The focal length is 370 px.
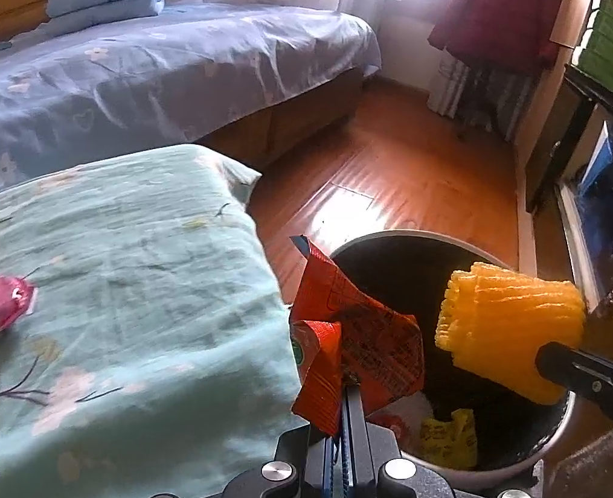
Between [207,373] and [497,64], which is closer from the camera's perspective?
[207,373]

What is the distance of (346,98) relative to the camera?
1.529 metres

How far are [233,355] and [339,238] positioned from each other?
0.889 metres

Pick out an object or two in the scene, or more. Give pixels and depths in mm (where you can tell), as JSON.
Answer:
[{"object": "red snack wrapper", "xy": [359, 341], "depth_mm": 120}, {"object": "teal floral bedding", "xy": [118, 341], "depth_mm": 170}, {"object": "blue-sheeted bed", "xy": [118, 87], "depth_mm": 509}, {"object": "bin", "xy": [560, 427], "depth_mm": 170}, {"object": "net", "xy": [508, 328]}]

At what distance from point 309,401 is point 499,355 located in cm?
11.6

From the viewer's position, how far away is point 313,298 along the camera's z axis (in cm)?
11.8

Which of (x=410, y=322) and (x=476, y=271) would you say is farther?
(x=476, y=271)

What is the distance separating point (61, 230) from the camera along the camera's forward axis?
0.746 feet

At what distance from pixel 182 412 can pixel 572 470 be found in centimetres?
55.3

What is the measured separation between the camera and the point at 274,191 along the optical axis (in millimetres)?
1175

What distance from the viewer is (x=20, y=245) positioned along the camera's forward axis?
0.700 ft

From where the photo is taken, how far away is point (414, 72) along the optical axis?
7.176 feet

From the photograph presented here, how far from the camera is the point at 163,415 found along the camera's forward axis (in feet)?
0.457

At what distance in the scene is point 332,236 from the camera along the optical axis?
1041mm

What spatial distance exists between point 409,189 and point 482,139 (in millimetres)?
962

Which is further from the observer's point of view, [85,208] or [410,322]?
[85,208]

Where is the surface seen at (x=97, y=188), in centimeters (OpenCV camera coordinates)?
(-16.9, -5.4, 26.7)

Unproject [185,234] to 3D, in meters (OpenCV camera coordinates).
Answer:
(-0.078, -0.011, 0.233)
